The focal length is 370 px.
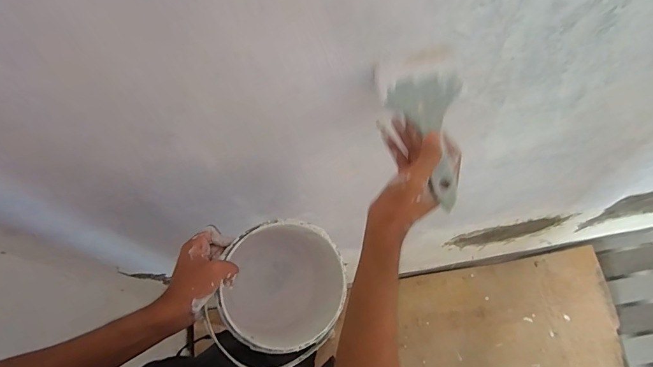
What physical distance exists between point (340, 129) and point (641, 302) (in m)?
1.601

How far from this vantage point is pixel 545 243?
1390 mm

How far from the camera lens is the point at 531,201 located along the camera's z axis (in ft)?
3.096

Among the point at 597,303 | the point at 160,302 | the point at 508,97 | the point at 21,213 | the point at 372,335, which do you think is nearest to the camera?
the point at 372,335

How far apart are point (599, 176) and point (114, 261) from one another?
3.940 feet

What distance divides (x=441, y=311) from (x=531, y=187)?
770mm

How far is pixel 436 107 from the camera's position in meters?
0.422

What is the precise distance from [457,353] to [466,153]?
1033 millimetres

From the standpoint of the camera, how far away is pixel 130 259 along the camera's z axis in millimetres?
924

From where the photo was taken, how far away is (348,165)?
634 mm

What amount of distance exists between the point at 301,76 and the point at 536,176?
62.1cm

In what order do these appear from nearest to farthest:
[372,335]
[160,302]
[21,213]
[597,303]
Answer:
[372,335] → [160,302] → [21,213] → [597,303]

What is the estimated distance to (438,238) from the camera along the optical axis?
111.3 cm

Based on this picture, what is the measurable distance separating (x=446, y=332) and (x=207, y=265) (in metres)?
1.208

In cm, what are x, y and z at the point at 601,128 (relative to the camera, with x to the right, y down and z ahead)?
(50.8, -10.2, 65.4)

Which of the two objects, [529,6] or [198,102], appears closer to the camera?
[529,6]

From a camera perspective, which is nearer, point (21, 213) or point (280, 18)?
point (280, 18)

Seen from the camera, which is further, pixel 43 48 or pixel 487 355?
pixel 487 355

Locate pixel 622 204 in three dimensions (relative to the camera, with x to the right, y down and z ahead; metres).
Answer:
(0.938, 0.067, 1.114)

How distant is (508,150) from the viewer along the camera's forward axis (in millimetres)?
673

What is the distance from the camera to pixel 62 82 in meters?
0.413

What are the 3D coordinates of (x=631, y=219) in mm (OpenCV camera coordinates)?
(1131, 133, 1301)

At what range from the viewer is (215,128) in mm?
515
